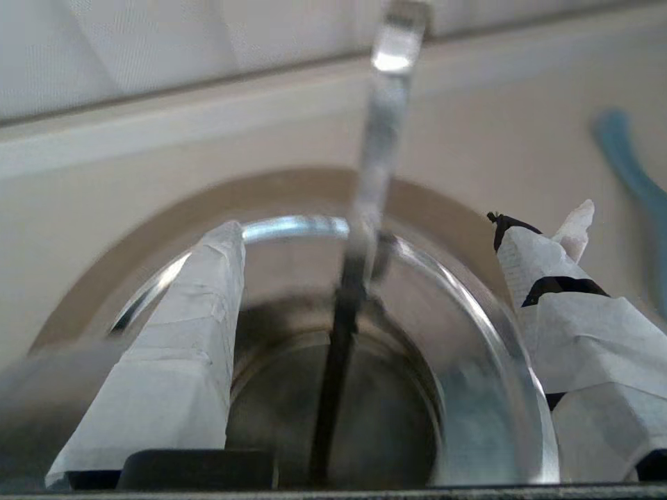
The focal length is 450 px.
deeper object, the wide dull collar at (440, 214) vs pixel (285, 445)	the wide dull collar at (440, 214)
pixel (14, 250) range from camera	28.5 centimeters
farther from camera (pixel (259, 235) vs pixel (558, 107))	pixel (558, 107)
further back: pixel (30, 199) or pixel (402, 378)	pixel (30, 199)
